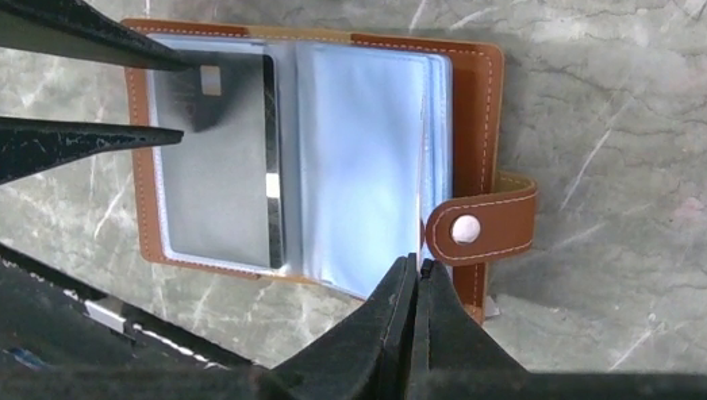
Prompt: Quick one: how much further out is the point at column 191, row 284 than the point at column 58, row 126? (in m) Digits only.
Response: 0.117

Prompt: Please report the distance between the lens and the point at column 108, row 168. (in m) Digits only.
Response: 0.307

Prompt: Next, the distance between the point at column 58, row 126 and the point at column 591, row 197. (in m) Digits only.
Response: 0.163

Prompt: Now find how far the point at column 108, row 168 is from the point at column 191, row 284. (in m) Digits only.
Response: 0.070

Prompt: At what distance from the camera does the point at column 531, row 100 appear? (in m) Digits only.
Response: 0.187

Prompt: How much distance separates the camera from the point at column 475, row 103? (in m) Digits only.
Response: 0.186

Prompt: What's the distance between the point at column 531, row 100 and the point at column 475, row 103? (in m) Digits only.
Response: 0.019

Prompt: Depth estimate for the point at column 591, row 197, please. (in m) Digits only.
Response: 0.185

